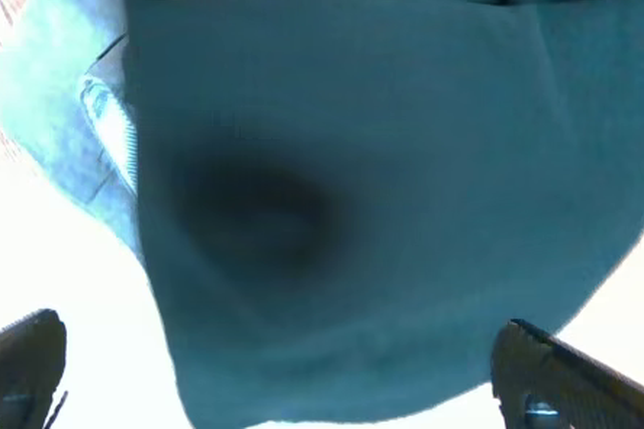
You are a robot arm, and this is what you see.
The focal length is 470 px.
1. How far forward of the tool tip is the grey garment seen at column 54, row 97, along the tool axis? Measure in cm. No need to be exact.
18 cm.
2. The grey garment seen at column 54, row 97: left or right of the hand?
Left.
